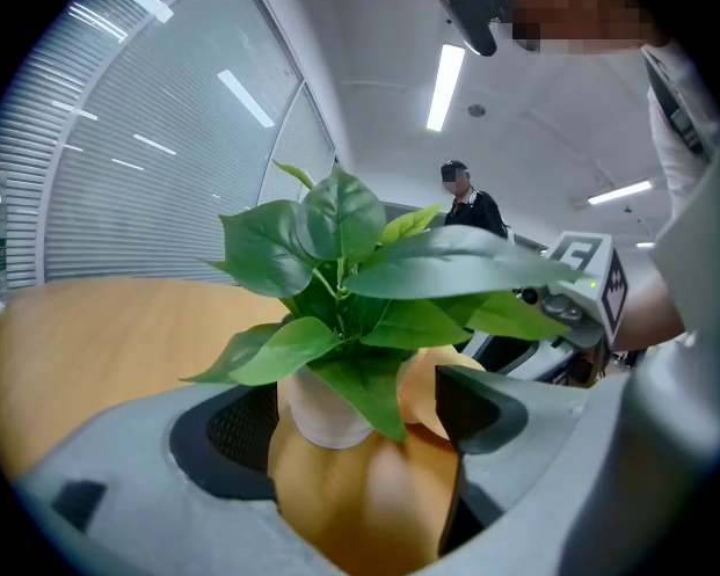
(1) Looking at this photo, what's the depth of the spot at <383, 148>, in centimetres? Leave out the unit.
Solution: 272.8
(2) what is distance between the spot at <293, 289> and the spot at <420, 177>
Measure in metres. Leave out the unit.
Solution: 3.631
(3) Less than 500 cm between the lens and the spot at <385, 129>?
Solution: Yes
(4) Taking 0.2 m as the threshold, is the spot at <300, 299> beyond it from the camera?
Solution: No
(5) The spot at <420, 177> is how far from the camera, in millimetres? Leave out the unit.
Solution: 2848
